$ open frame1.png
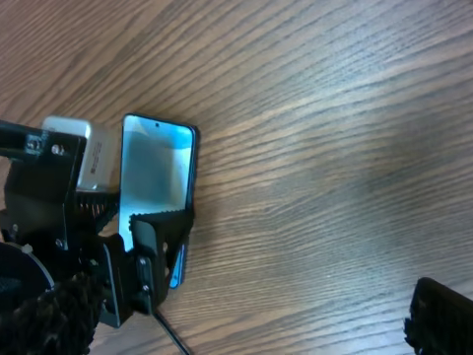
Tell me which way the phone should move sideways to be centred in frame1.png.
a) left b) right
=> b
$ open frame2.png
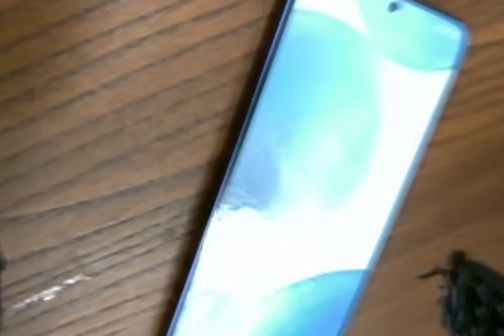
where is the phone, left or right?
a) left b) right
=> b
